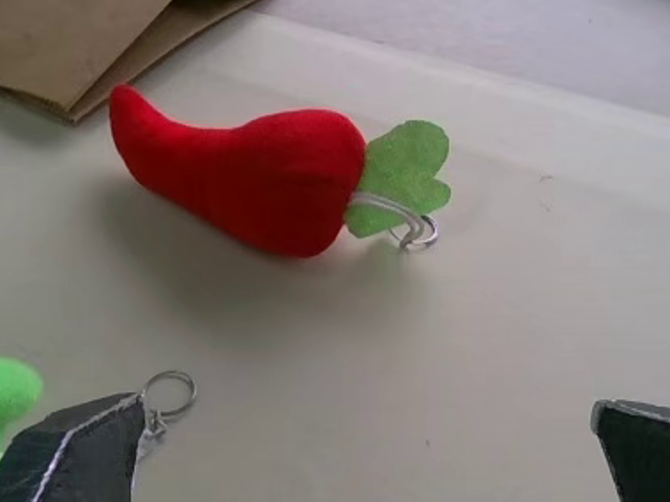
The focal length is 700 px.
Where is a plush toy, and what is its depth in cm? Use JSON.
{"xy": [281, 179], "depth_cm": 21.9}
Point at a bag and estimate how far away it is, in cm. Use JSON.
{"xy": [50, 7], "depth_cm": 31.4}
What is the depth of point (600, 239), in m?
0.243
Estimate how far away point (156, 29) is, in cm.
32.6
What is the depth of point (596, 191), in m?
0.258
